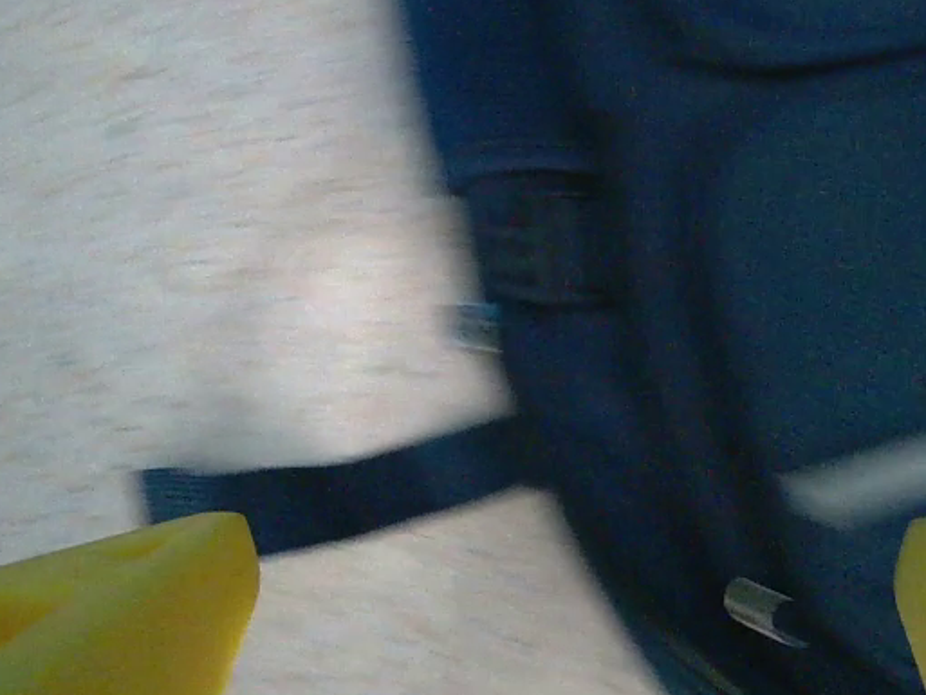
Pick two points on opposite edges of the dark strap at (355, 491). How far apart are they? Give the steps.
Real size ≈ 10.3 cm
Opposite edges: (150, 521), (514, 468)
Size in the image = √((514 − 150)² + (521 − 468)²) = 368 px
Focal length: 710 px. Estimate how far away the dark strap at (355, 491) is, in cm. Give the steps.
Distance from the camera = focal length × real size ÷ size in the image = 710 × 10.3 ÷ 368 = 19.9 cm
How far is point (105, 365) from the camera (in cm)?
21.6
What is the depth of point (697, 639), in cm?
16.6
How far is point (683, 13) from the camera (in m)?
0.179
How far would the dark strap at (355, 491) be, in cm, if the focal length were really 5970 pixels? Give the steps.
Distance from the camera = focal length × real size ÷ size in the image = 5970 × 10.3 ÷ 368 = 167.1 cm
